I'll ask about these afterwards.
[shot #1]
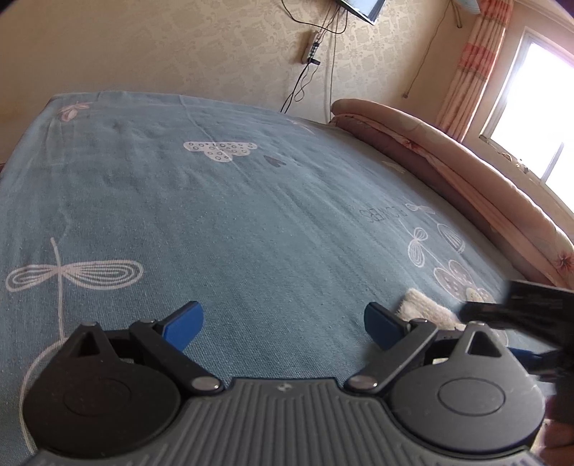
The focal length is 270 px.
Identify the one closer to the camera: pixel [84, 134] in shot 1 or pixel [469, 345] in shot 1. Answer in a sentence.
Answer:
When pixel [84, 134] in shot 1 and pixel [469, 345] in shot 1 are compared by distance to the camera, the closer is pixel [469, 345] in shot 1.
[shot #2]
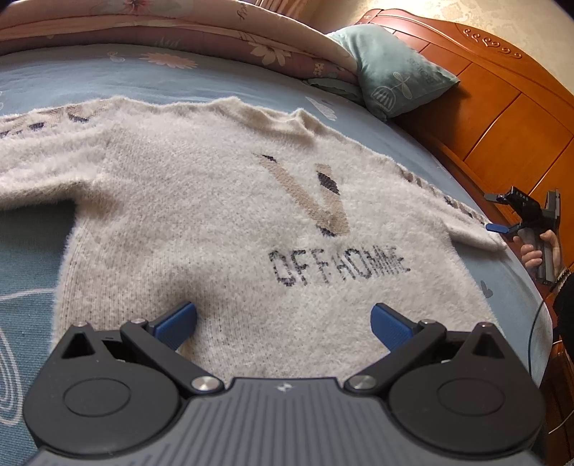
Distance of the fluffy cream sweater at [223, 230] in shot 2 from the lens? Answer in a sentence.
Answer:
Along the camera's viewing axis, the fluffy cream sweater at [223, 230] in shot 2 is 0.192 metres out.
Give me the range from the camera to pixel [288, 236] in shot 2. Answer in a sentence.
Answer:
Pixel [288, 236] in shot 2 lies at roughly 0.217 metres from the camera.
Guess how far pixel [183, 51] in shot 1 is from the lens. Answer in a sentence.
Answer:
Pixel [183, 51] in shot 1 lies at roughly 0.908 metres from the camera.
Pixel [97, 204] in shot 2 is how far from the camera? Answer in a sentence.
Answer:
From where the picture was taken, pixel [97, 204] in shot 2 is about 0.151 metres away.
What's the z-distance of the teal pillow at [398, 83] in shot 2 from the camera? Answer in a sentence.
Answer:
Judging by eye, the teal pillow at [398, 83] in shot 2 is 0.782 metres from the camera.
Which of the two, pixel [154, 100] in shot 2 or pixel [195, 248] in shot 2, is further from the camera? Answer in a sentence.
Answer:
Measured from the camera, the farther of pixel [154, 100] in shot 2 and pixel [195, 248] in shot 2 is pixel [154, 100] in shot 2.
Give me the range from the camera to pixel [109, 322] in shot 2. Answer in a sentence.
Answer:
Pixel [109, 322] in shot 2 is at a depth of 0.111 metres.
